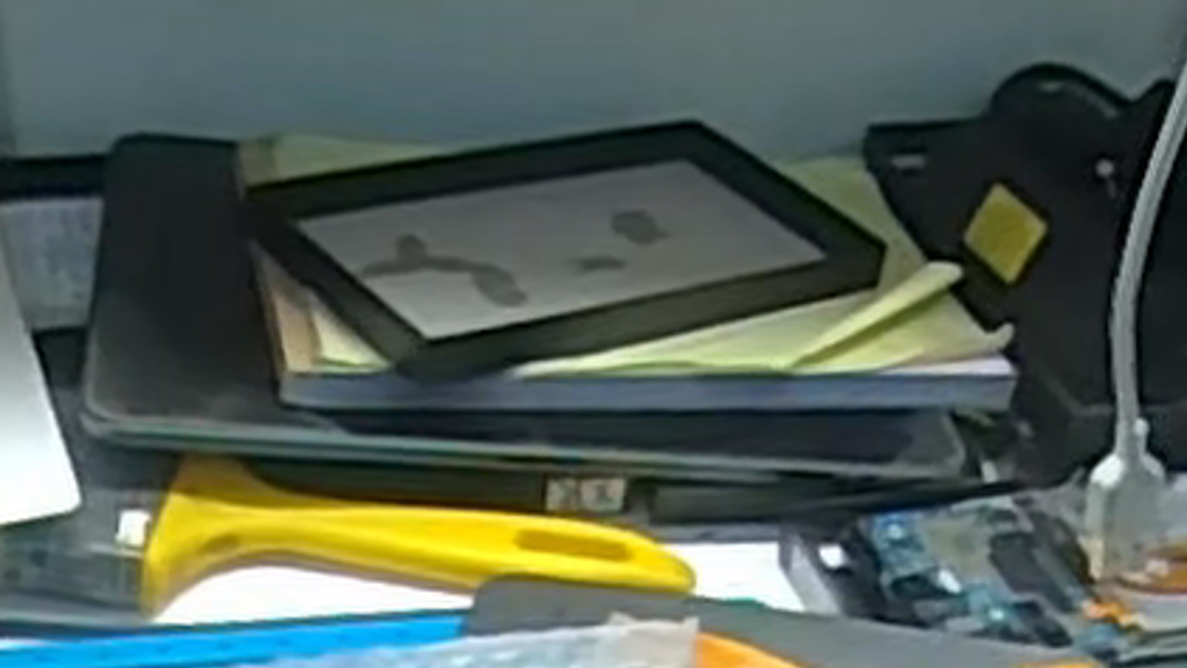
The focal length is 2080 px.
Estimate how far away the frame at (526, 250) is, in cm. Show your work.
Edges: (300, 286), (832, 206)
Actual size ≈ 16.3 cm
Apparent size = sqrt((832 - 300)^2 + (286 - 206)^2) = 538 px
Depth = focal length * actual size / apparent size = 2080 * 16.3 / 538 = 63.0 cm
